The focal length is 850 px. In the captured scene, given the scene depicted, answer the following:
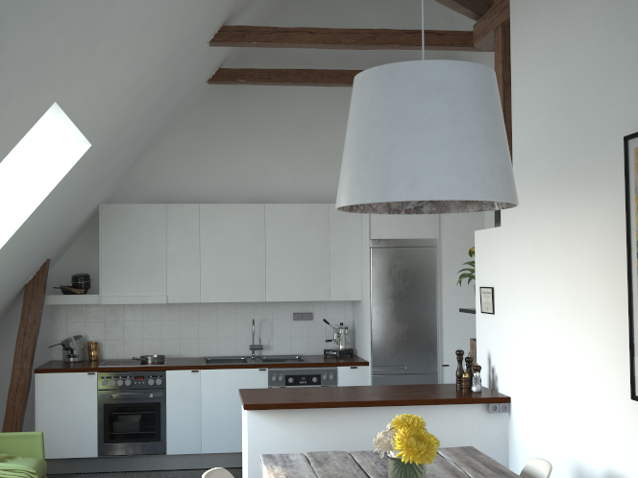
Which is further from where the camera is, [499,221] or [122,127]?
[122,127]

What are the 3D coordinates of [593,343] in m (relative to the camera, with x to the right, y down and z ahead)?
(1.36, 0.52, 4.25)

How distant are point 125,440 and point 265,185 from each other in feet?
8.97

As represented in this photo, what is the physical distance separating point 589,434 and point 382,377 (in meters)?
3.41

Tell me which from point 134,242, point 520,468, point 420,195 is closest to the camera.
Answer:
point 420,195

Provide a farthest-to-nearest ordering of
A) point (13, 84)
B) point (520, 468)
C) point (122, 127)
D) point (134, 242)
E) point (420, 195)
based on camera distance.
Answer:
1. point (134, 242)
2. point (122, 127)
3. point (520, 468)
4. point (13, 84)
5. point (420, 195)

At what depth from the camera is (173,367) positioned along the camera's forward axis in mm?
7390

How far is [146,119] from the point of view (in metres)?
6.69

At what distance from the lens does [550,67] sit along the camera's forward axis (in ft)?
15.7

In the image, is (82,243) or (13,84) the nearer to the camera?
(13,84)

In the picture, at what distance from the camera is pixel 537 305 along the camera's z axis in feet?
16.2

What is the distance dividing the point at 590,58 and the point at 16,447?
453 centimetres

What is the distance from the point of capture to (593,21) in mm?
4254

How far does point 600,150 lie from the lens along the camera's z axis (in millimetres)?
4184

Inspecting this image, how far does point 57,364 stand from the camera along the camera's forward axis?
25.0 feet

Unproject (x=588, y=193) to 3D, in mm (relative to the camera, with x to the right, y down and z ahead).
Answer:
(1349, -228, 4308)

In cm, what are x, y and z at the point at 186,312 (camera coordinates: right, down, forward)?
(-127, 71, 816)

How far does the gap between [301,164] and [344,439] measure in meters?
3.69

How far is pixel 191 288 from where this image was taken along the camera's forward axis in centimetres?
772

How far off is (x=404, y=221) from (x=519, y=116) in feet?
8.52

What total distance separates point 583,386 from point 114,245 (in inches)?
182

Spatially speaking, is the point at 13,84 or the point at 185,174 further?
the point at 185,174

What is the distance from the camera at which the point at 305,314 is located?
27.2 ft
